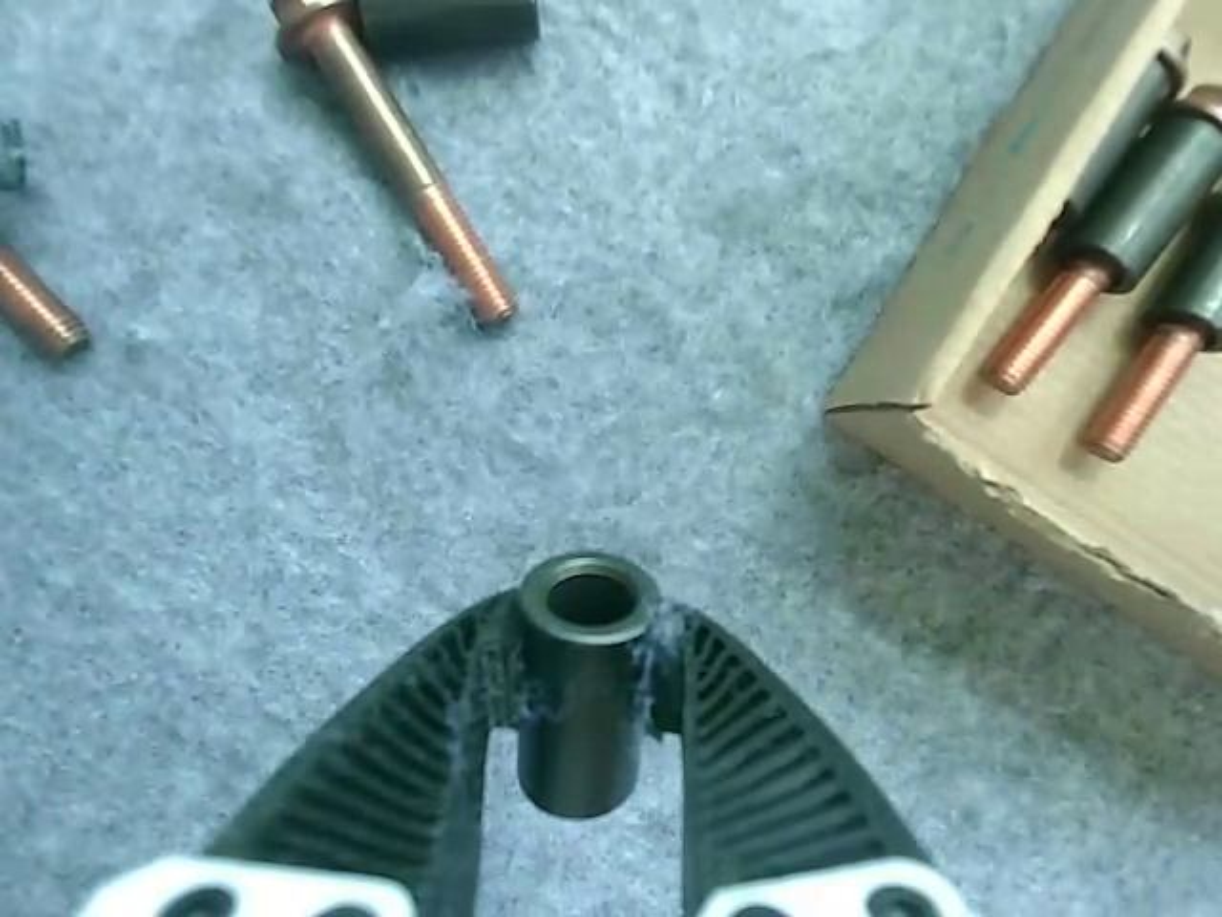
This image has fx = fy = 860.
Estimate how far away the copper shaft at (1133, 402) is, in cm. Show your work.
Real size ≈ 3.2 cm
Endpoints: (1096, 456), (1185, 327)
Size in pixels = √((1185 − 1096)² + (456 − 327)²) = 157 px
Depth = focal length × real size ÷ size in pixels = 860 × 3.2 ÷ 157 = 17.5 cm
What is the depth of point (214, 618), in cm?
18.1
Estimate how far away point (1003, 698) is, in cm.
19.4
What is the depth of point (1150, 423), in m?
0.18
